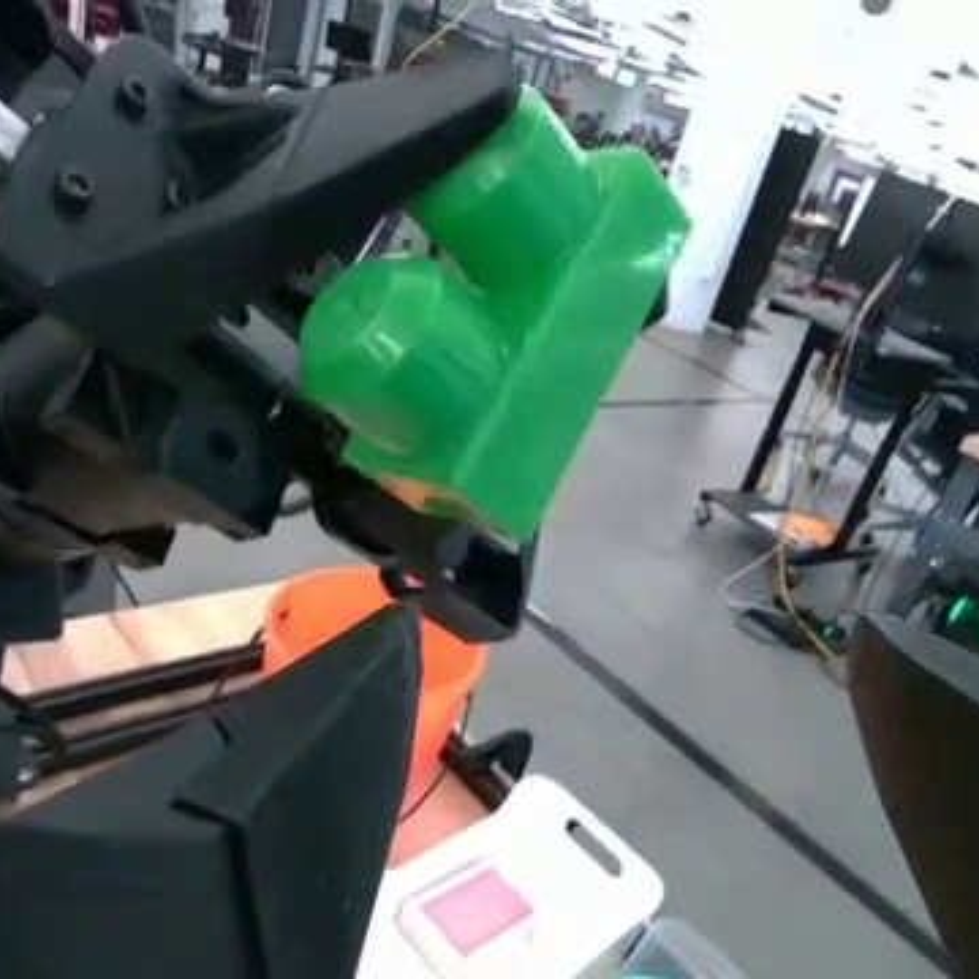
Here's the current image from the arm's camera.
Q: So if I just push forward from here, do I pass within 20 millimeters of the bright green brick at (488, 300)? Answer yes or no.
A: no
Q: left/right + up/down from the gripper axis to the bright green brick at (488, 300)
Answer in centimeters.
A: 2.1 centimeters to the left, 3.5 centimeters up.
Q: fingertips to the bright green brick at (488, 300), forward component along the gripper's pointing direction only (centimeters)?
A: Approximately 4.3 centimeters.
